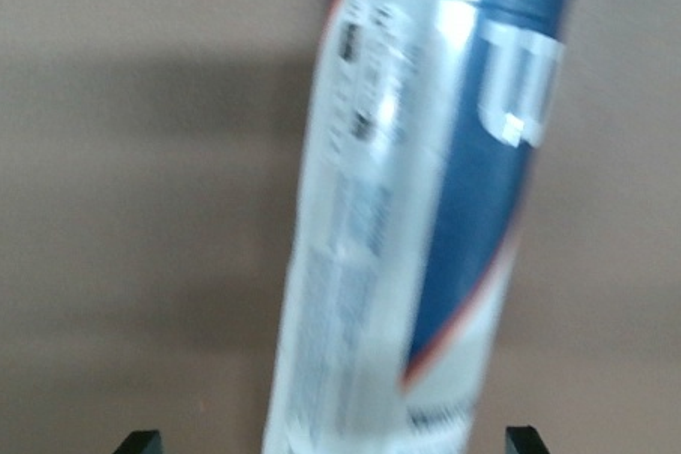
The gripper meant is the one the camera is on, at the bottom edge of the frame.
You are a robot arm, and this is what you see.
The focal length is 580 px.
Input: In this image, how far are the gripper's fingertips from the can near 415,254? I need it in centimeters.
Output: Around 5.7 centimeters to the can near 415,254.
